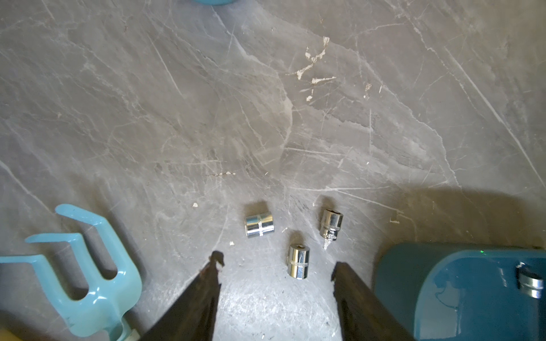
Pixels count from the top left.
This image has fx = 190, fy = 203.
Prompt: Quick one: is the light-blue hand fork at (93, 314) leftward of the tool tip?
Response: Yep.

Prompt: How far forward along the gripper's axis does the light-blue hand fork at (93, 314) sit relative to the gripper's fingertips?
Response: 2.7 cm.

